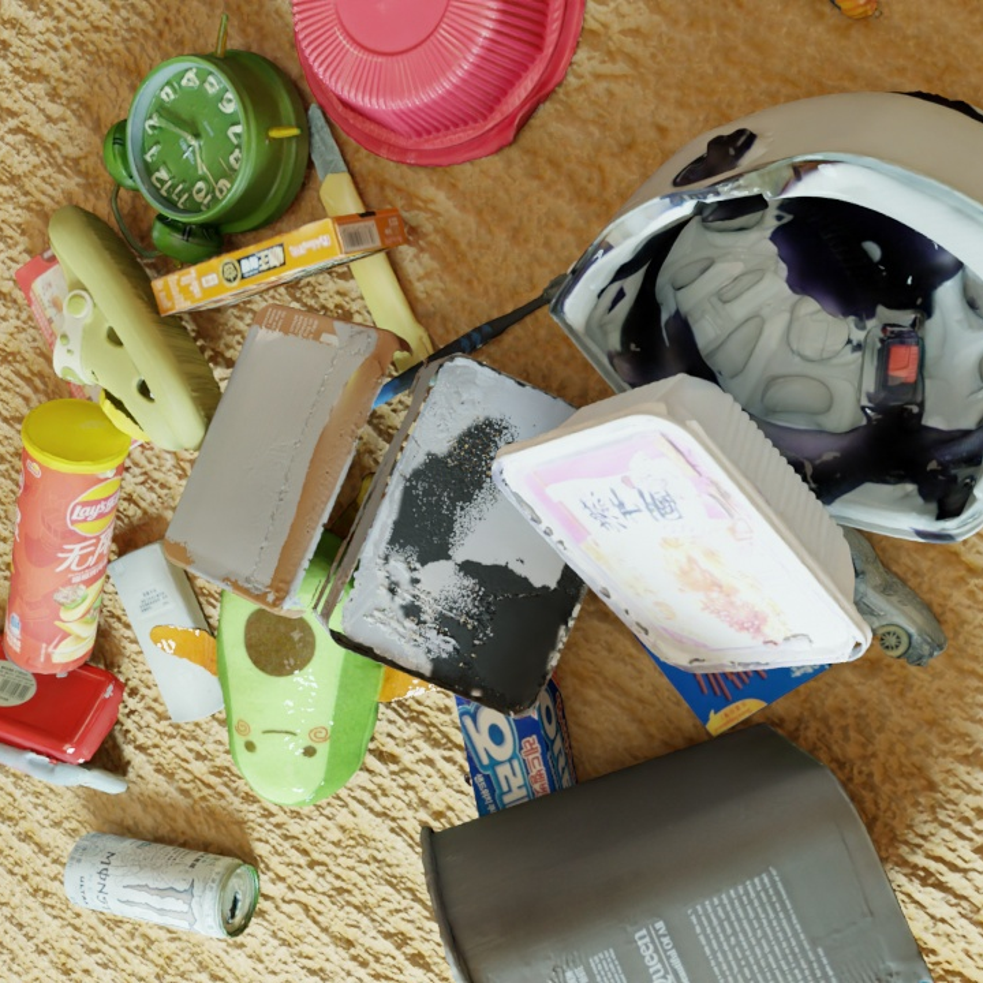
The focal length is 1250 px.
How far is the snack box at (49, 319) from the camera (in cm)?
90.0
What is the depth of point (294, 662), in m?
0.797
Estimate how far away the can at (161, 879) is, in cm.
96.1
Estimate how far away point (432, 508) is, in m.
0.665
